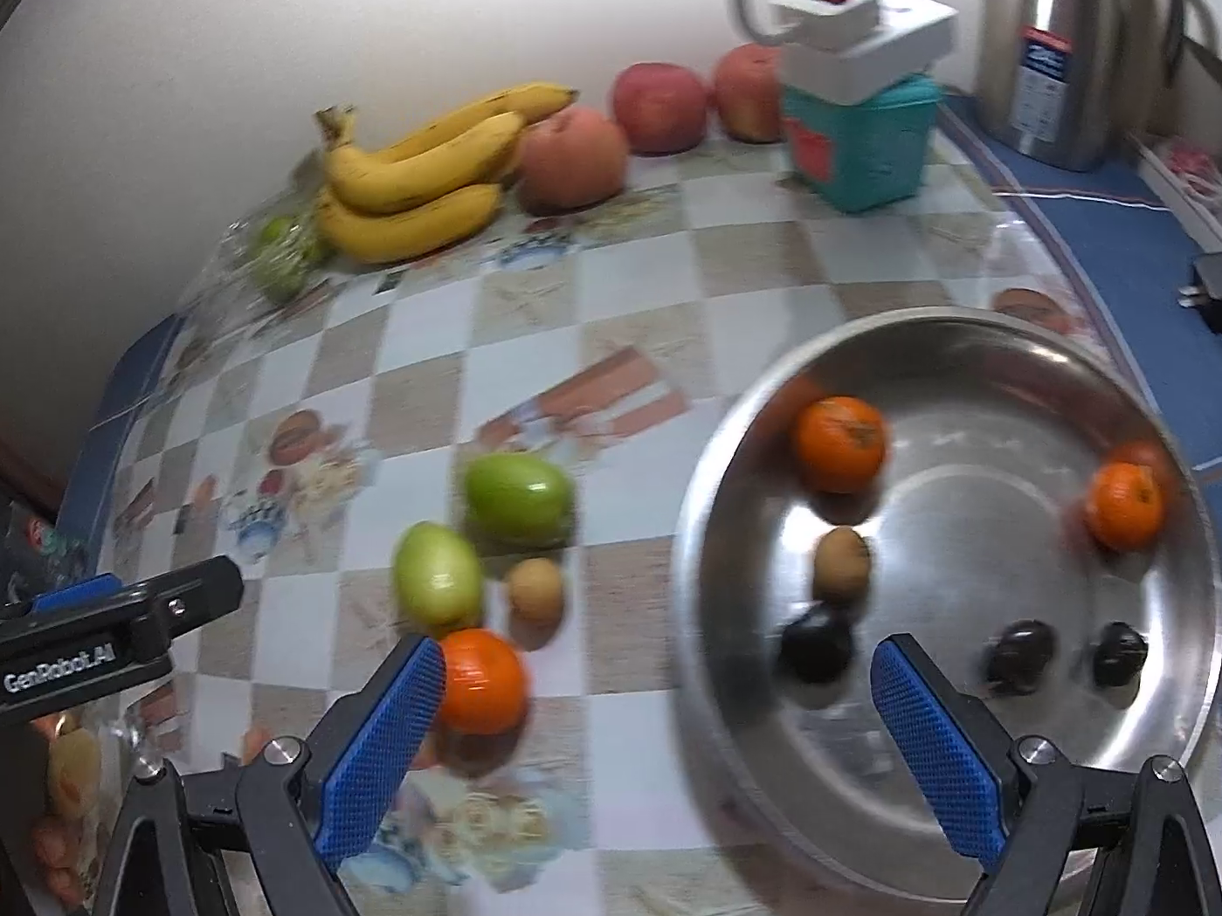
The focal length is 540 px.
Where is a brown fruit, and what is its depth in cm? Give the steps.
Location: (842, 563)
Opposite edges: (842, 526), (842, 606)
Span in pixels = 606 - 526 = 80 px
Physical span ≈ 2.8 cm
Depth = focal length · physical span / span in pixels = 540 · 2.8 / 80 = 18.9 cm
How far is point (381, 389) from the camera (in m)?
0.285
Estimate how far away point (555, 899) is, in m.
0.158
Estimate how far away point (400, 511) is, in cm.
24.7
